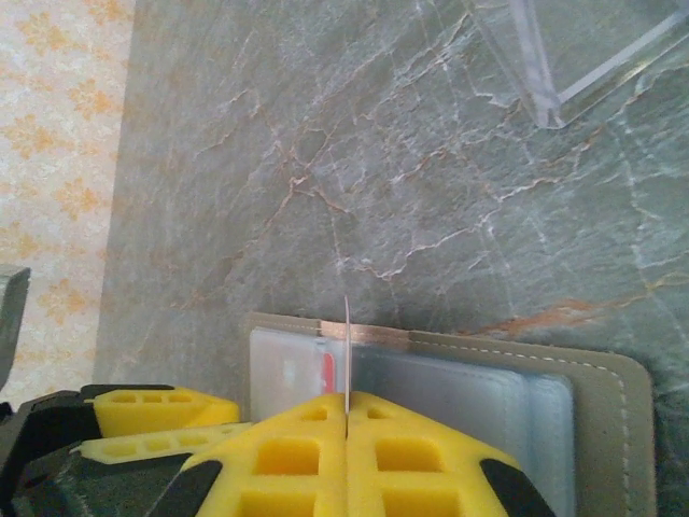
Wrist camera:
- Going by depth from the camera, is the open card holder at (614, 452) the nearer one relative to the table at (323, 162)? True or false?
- True
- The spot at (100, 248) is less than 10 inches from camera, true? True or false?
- False
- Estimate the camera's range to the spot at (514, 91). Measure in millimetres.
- 109 millimetres
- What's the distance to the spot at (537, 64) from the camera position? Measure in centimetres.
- 10.5 centimetres
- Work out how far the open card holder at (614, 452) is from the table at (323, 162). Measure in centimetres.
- 13.6 centimetres
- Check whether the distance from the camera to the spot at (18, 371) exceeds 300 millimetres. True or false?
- True
